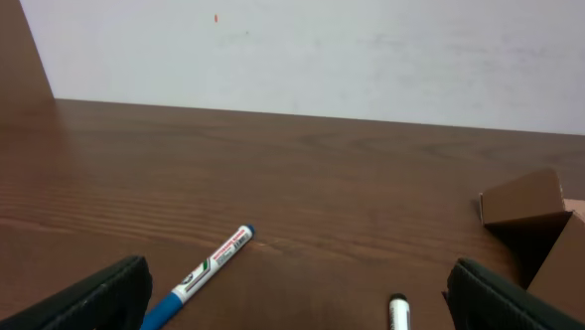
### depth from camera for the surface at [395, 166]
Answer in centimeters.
47.2 centimeters

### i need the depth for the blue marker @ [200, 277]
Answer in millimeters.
283 millimeters

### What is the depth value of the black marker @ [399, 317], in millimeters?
250 millimeters

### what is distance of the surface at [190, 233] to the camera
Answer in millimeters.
348 millimeters

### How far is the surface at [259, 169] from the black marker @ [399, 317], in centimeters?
27.1 centimeters

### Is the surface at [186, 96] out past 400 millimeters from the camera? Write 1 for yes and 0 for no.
1

